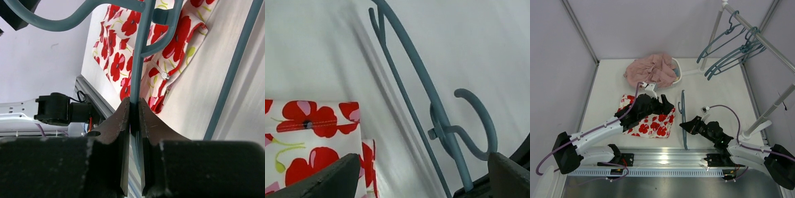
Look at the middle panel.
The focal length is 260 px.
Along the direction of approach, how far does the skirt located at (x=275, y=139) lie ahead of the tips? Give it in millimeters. About 80 mm along the axis.
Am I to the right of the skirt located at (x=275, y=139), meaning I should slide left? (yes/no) Yes
